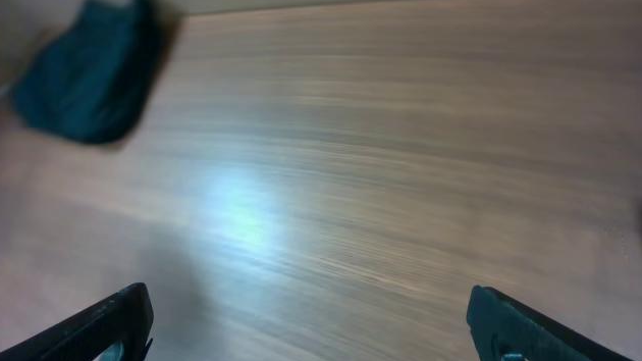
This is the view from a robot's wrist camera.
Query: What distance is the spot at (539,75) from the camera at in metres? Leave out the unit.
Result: 0.360
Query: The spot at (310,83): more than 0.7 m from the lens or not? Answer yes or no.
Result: no
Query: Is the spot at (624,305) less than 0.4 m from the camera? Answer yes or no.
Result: yes
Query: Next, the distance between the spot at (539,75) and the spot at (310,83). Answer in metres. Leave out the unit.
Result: 0.273
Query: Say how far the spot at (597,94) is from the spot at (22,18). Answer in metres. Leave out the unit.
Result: 1.121
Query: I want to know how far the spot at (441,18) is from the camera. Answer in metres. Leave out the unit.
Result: 0.428
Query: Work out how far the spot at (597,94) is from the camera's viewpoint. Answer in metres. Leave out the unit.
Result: 0.335
